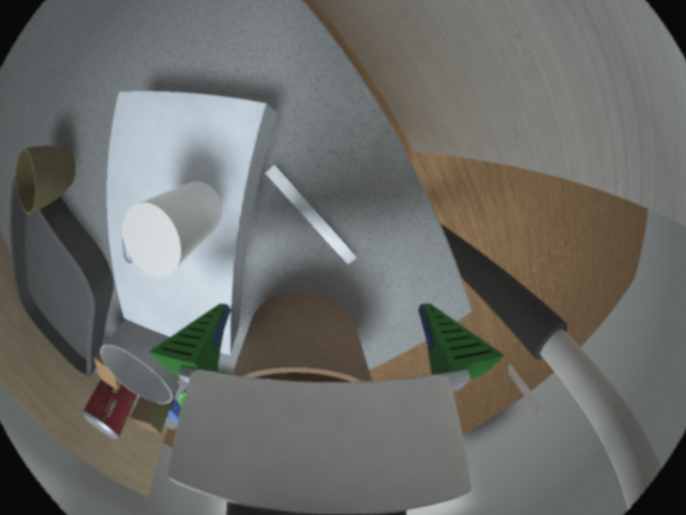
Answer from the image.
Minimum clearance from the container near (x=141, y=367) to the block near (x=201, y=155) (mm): 35
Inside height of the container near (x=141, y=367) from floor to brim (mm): 52
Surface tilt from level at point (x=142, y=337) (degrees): 88
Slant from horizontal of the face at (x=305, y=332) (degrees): 88
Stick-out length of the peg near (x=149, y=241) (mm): 55
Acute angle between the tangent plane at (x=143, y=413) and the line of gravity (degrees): 0
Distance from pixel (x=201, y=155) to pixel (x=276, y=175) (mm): 57
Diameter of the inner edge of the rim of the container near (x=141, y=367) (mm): 102
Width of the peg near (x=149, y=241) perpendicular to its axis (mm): 36
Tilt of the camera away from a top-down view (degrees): 27
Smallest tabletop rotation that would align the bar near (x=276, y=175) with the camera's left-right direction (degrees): 51
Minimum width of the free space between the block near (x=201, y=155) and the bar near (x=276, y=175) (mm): 5
